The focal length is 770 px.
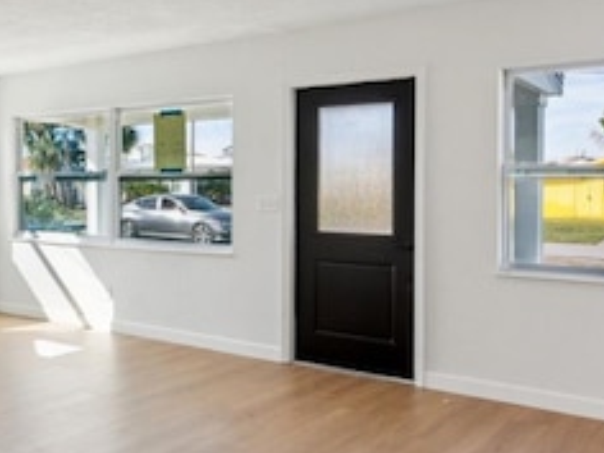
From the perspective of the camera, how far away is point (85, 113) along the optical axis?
22.3 feet

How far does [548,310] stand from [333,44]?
7.17 ft

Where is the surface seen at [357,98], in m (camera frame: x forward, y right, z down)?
(5.56, 0.35, -0.90)

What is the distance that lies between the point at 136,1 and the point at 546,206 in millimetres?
2742

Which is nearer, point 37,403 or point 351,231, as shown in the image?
point 37,403

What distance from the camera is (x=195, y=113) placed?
628 centimetres

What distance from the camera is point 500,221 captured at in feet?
16.7

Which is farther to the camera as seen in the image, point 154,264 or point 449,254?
point 154,264

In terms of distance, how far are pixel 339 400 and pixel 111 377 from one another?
1.48 m

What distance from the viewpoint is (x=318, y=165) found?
576 centimetres

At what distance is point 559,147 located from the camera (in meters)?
5.00

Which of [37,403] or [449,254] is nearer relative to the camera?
[37,403]

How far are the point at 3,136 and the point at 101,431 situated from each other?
423 cm

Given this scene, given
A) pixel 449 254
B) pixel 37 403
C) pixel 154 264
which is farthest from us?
pixel 154 264

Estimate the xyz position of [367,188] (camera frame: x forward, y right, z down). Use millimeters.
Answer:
(5582, 407, -279)

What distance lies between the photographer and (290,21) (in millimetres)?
5376

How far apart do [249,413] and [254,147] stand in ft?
7.13

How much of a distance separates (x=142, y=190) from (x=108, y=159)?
45 cm

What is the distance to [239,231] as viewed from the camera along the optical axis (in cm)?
604

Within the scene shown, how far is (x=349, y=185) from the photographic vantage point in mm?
5651

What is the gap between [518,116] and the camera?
16.8 feet

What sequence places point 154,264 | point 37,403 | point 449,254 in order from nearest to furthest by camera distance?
point 37,403, point 449,254, point 154,264

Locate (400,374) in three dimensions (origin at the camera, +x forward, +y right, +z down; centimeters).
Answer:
(551, 59, 97)
